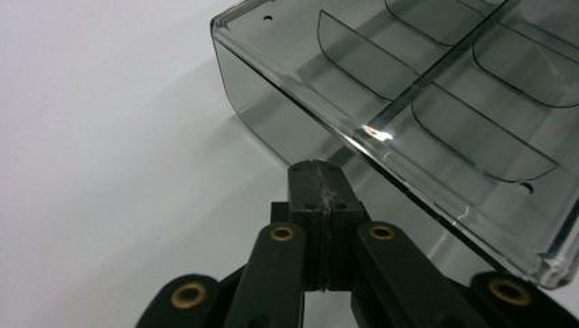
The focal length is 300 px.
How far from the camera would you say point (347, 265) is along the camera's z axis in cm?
8.0

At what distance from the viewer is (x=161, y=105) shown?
201 millimetres

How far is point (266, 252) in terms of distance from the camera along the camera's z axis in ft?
0.22

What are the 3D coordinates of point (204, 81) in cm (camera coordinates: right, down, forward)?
(-6.1, -5.9, 21.2)

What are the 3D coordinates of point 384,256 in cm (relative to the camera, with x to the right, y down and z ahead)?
(2.1, 2.0, 6.4)

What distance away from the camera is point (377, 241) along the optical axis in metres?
0.07

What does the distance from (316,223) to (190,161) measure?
0.405 ft

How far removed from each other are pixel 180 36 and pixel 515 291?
251mm

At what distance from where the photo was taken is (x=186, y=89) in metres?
0.21

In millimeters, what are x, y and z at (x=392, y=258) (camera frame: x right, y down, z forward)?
(22, 20, 63)

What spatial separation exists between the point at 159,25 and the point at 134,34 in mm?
20

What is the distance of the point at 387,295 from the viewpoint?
0.06 m

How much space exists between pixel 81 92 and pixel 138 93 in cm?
4.0

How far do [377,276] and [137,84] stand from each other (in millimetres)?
210

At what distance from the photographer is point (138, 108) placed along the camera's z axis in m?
0.20

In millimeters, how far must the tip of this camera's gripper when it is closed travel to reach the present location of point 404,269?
57

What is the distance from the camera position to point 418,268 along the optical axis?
60 millimetres

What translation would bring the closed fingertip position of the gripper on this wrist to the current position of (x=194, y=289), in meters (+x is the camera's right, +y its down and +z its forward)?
(-0.029, 0.018, -0.054)

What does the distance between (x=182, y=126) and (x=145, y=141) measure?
0.02 metres

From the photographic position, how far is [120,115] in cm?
19.6
